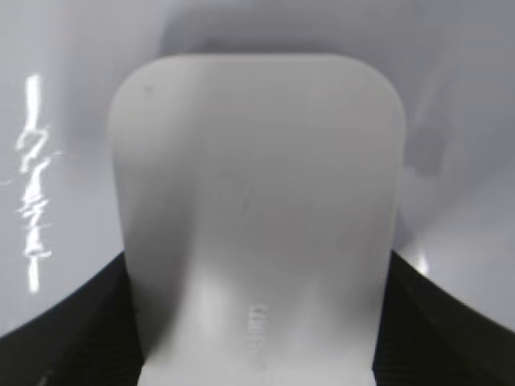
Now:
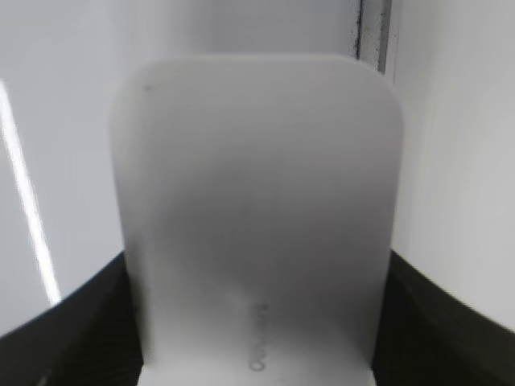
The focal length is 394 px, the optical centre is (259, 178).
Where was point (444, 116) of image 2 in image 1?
out of view
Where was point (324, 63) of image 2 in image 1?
moved
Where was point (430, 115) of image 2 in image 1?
out of view
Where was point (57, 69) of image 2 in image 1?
[497, 244]
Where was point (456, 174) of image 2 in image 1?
out of view
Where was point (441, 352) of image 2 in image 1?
on the gripper
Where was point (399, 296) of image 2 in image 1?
on the gripper
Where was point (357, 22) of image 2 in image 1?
out of view
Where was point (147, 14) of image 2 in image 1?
out of view
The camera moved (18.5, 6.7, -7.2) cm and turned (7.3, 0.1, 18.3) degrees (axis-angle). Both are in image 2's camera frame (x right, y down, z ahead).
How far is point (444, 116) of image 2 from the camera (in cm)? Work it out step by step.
In image 1: out of view, so can't triangulate
Estimated depth ≈ 21.1 cm
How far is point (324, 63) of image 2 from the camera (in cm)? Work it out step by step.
In image 1: it moved, so can't triangulate
Estimated depth ≈ 7.6 cm
